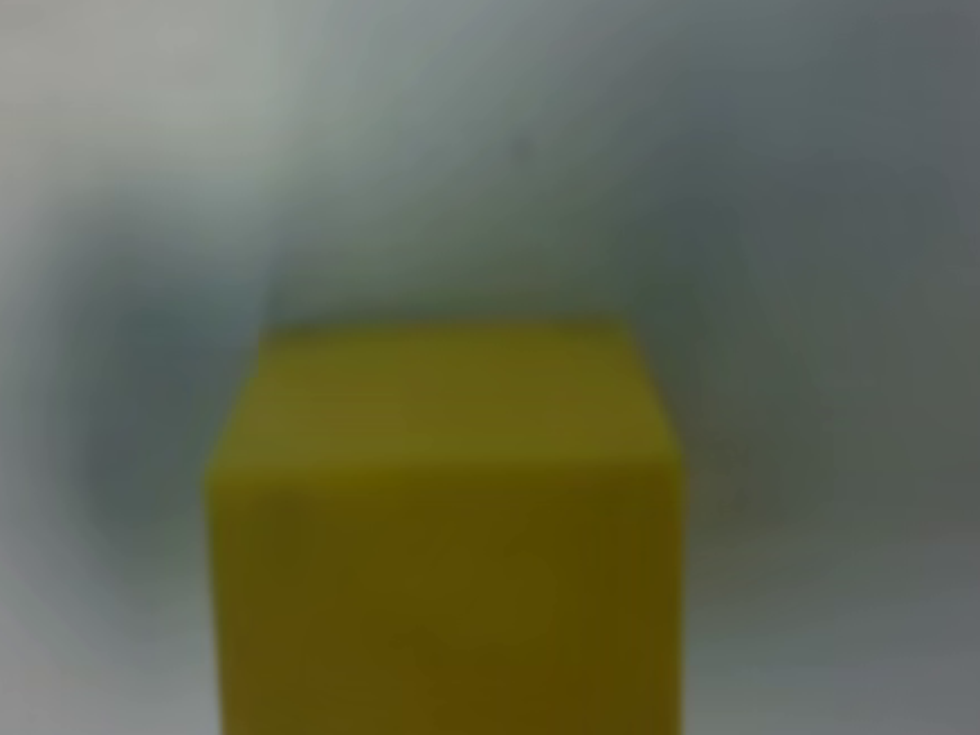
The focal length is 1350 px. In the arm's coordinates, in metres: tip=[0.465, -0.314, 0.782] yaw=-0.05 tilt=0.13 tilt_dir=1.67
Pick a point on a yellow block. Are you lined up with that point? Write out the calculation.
Yellow block: at (443, 504)
Going straight down, the gripper lands at: (450, 697)
Error right in the image ~ 0.000 m
Error up in the image ~ 0.019 m
Image right, in the arm's axes = (cos(yaw), sin(yaw)) = (cos(-0.05), sin(-0.05)) = (0.999, -0.050)
Image up, in the arm's axes = (-sin(yaw), cos(yaw)) = (0.050, 0.999)
Move = error right * image right + error up * image up = 0.000 * (0.999, -0.050) + 0.019 * (0.050, 0.999) = (0.001, 0.019) m
Target = tip + move = (0.465, -0.314) + (0.001, 0.019) = (0.466, -0.295) m
Distance to move = sqrt(0.001**2 + 0.019**2) = 0.019 m
Lined up (within 0.02 m)? 0.019 < 0.02, so yes
